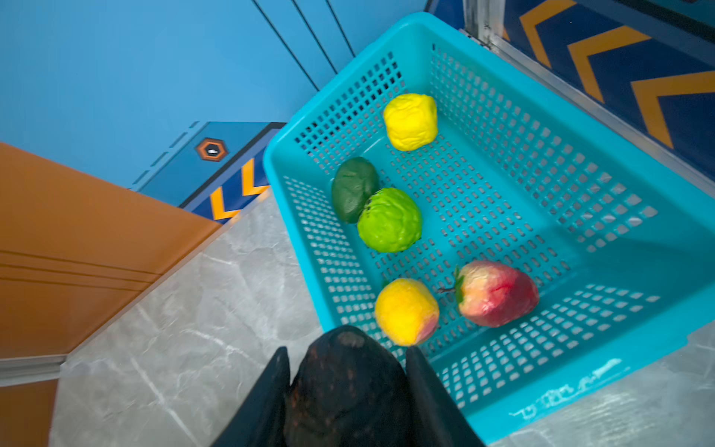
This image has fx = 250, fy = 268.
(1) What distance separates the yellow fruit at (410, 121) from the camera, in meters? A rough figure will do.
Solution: About 0.30 m.
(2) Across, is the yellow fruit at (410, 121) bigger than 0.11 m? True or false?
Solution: false
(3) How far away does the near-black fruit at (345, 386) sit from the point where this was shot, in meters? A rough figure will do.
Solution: Depth: 0.07 m.
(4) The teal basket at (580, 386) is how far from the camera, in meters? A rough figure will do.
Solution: It's roughly 0.15 m from the lens.
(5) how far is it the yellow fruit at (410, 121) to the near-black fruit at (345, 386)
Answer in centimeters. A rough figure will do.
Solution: Straight line: 29 cm.
